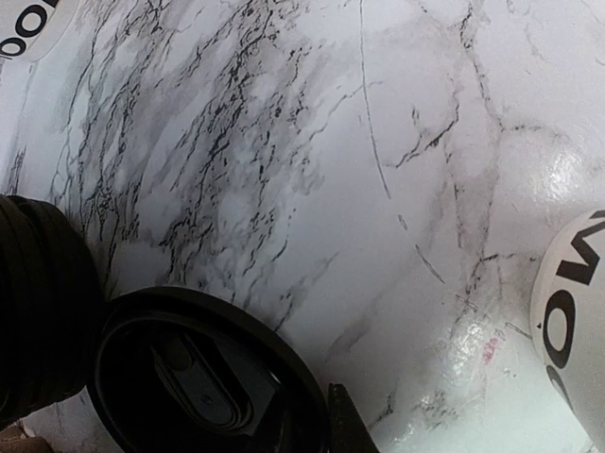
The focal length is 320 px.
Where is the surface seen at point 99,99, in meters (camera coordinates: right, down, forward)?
(-0.094, -0.060, 0.113)

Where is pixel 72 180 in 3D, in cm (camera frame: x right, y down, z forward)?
(-10.9, -2.4, 11.8)

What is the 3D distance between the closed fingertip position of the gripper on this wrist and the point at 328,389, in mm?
7

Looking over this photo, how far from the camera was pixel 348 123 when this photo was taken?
0.09 meters

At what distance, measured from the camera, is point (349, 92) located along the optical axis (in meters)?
0.09

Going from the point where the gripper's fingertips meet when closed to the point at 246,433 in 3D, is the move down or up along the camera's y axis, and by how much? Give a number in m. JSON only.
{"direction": "down", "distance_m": 0.022}

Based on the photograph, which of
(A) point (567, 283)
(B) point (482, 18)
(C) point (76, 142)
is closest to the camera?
(A) point (567, 283)

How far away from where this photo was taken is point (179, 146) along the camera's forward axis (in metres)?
0.10

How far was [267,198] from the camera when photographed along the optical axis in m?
0.10

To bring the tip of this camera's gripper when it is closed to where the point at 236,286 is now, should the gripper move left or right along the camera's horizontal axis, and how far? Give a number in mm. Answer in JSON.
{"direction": "left", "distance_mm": 24}

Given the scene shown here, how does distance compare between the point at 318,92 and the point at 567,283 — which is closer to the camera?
the point at 567,283

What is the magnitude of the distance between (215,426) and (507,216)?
0.12 metres

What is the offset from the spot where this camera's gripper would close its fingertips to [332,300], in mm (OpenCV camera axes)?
(6, -32, 3)

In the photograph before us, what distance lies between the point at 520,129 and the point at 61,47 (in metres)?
0.22

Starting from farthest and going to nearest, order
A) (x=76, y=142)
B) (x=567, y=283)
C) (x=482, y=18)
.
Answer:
1. (x=76, y=142)
2. (x=482, y=18)
3. (x=567, y=283)

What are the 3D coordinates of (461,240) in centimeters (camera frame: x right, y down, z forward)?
(4.5, 0.2, 8.7)

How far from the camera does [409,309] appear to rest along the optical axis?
0.298 feet

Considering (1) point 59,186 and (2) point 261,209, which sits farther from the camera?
(1) point 59,186

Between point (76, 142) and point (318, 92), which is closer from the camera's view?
point (318, 92)

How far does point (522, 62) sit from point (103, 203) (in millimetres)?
166

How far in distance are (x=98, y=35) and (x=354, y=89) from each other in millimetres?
132

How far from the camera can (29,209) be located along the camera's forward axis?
0.08m

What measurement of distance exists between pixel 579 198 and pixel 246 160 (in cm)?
11.1

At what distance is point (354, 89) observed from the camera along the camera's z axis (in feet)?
0.30

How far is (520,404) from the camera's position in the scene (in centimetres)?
8.3

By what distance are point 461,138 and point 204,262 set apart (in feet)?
0.30

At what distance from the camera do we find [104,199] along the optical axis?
113mm
